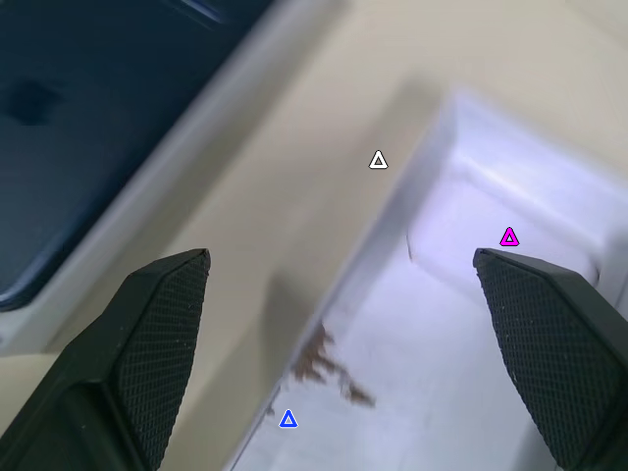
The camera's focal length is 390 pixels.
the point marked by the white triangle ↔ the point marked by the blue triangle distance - 100 mm.
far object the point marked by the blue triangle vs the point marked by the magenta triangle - The point marked by the magenta triangle.
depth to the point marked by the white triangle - 155 mm.
